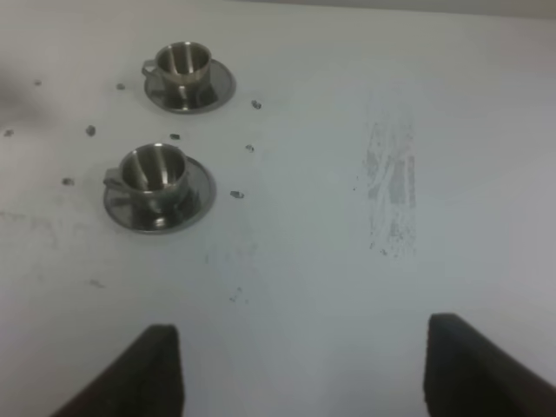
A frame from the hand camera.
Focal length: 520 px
Which lies at the greater depth: the surface at (266, 15) or the surface at (323, 388)? Reply in plain English. Comparing the surface at (266, 15) with the surface at (323, 388), the object at greater depth is the surface at (266, 15).
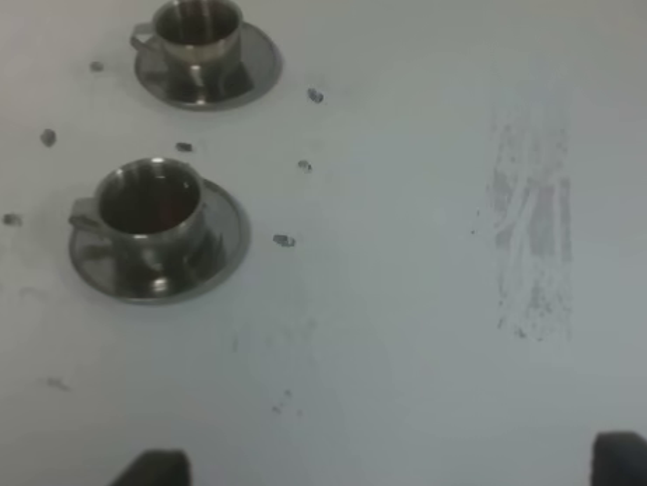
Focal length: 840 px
Which lies at the greater depth: the surface at (244, 125) or the surface at (315, 282)? Reply in plain English. Comparing the surface at (244, 125) with the surface at (315, 282), the object at greater depth is the surface at (244, 125).
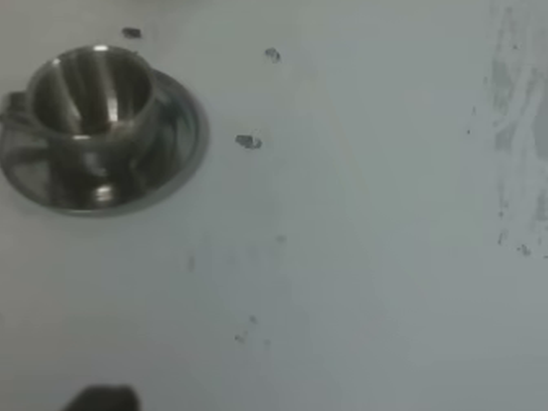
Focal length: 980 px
Which lies at the greater depth: the surface at (273, 354) or the surface at (230, 43)? Reply in plain English. Comparing the surface at (273, 354) with the surface at (230, 43), the object at greater depth is the surface at (230, 43).
